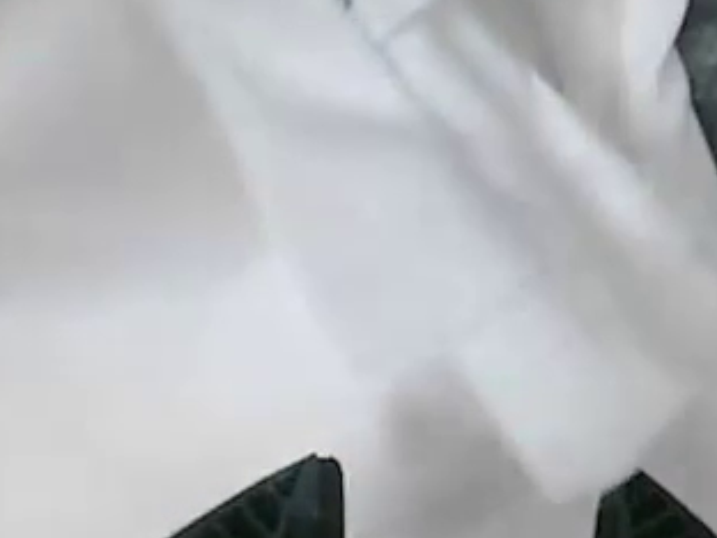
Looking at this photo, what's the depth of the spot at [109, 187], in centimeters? 14.6
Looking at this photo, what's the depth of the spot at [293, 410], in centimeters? 14.9
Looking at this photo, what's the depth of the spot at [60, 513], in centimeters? 15.9
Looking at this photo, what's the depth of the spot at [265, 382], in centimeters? 15.0
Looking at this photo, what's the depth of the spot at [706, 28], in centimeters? 14.3
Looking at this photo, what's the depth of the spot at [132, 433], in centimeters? 15.6
